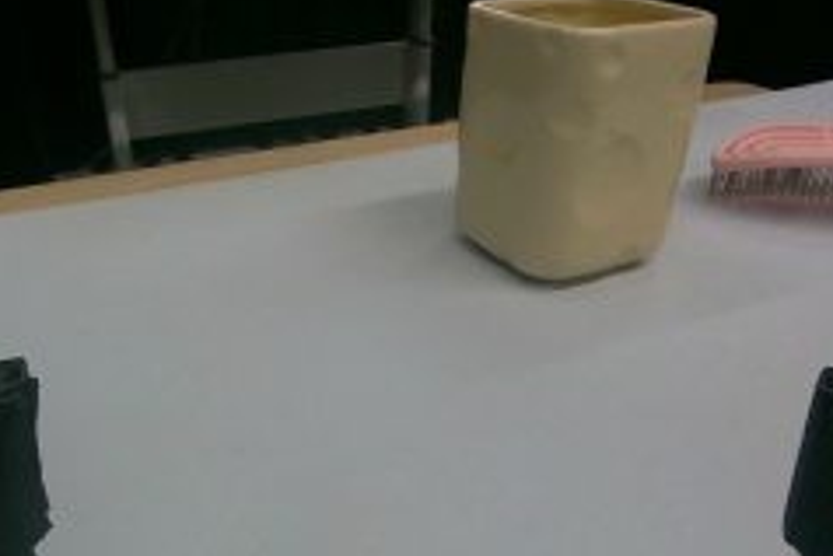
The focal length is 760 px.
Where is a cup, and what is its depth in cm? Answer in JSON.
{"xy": [586, 61], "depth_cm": 28.9}
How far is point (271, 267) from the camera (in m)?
0.37
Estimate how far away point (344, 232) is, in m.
0.40
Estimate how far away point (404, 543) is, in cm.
22.1
